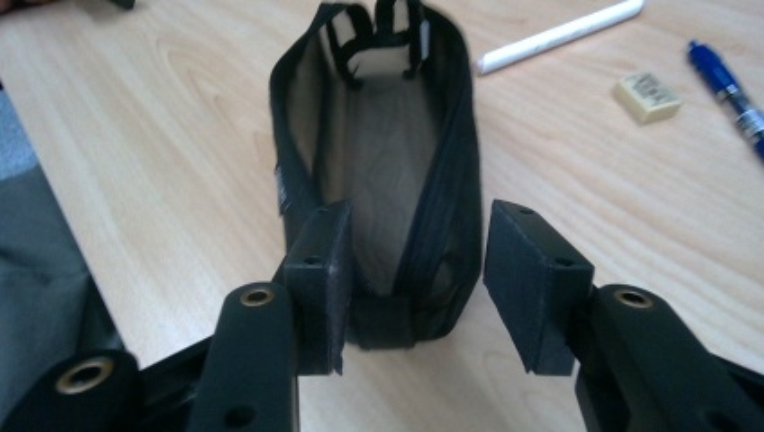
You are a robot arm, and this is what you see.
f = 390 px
If the white pen located at column 555, row 33 were nudged toward the picture's centre line, which way would it travel, left or right?
left
If the white pen located at column 555, row 33 were knocked directly away from the blue pen located at column 707, row 62, would it slide toward the right or left edge of the picture?
left
